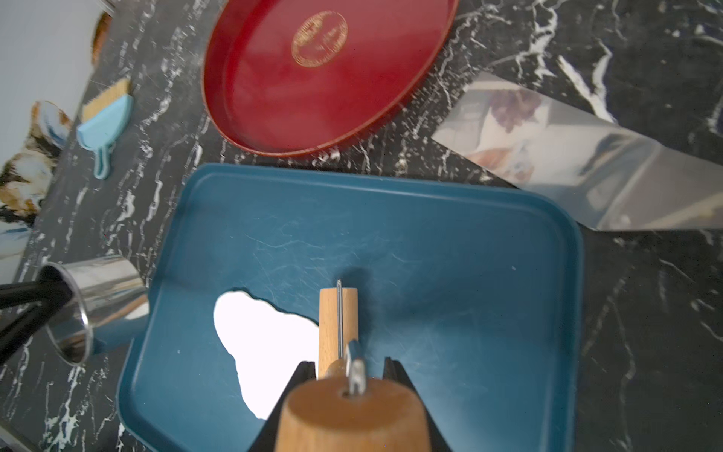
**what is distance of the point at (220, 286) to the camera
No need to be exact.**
26 centimeters

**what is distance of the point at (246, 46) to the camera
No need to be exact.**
33 centimeters

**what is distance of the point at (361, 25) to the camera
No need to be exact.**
27 centimeters

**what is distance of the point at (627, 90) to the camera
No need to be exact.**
18 centimeters

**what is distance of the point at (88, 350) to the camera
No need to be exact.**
19 centimeters

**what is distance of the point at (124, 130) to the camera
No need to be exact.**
39 centimeters

